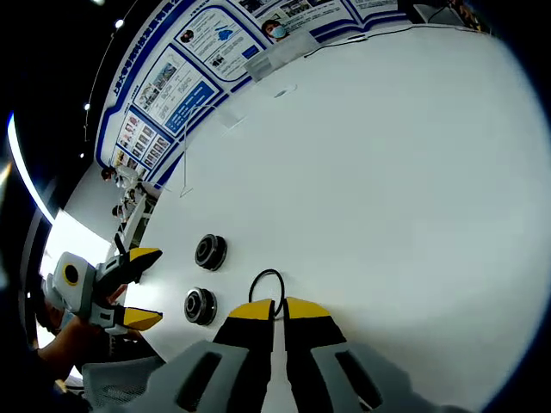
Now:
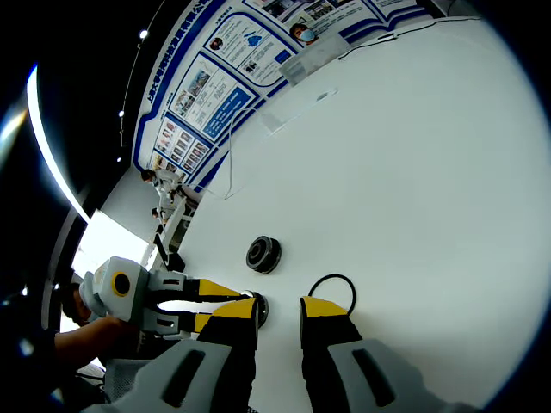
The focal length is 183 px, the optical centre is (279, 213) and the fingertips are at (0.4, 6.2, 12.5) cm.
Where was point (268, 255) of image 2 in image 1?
[213, 252]
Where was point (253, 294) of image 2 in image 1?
[201, 291]
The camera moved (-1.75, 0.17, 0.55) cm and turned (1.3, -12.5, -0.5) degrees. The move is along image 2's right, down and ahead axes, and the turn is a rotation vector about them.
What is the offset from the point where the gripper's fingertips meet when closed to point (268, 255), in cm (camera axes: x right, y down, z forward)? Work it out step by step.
In image 1: (213, 252)
Lens distortion: too large to triangulate
Depth ~ 18.7 cm
Right of the camera = (x - centre x) * depth / focal length = (268 - 279) * 18.7 / 183 = -1.1 cm
Down from the camera = (y - centre y) * depth / focal length = (255 - 213) * 18.7 / 183 = 4.3 cm
Offset = (right, down, depth) - fingertips = (-1.1, 4.3, 18.7) - (0.4, 6.2, 12.5) = (-1.5, -1.9, 6.2) cm
Between the fingers? no
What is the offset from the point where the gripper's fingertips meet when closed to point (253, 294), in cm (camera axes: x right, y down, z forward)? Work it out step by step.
In image 1: (201, 291)
Lens distortion: too large to triangulate
Depth ~ 16.9 cm
Right of the camera ~ -2.6 cm
Down from the camera ~ 8.2 cm
Offset = (right, down, depth) - fingertips = (-2.6, 8.2, 16.9) - (0.4, 6.2, 12.5) = (-3.0, 2.0, 4.4) cm
Between the fingers? no
